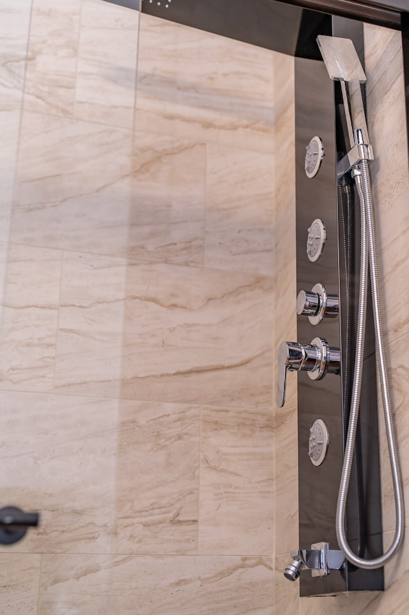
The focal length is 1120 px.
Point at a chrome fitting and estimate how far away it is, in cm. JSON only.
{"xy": [314, 561], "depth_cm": 205.3}
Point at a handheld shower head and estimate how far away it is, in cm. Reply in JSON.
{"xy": [349, 80], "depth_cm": 223.2}
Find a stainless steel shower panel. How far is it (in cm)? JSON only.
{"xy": [329, 331], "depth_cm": 216.0}
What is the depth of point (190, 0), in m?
2.249
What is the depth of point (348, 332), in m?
2.122
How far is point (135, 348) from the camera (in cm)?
238.3
